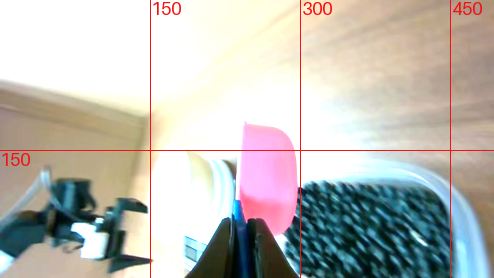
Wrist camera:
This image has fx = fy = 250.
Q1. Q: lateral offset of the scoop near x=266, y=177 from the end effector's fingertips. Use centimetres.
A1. Right 1.1 cm

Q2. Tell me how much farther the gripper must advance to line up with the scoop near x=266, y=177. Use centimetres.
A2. 3.8 cm

